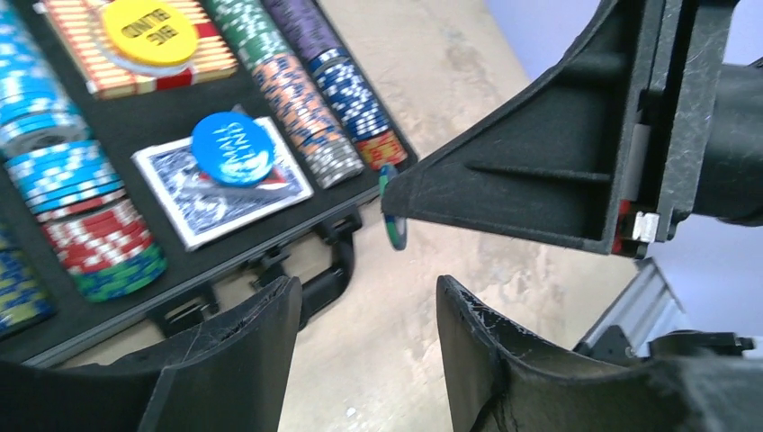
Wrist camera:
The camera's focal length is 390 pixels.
how far the blue disc at (231, 144) from gripper fingers
=> 143 mm
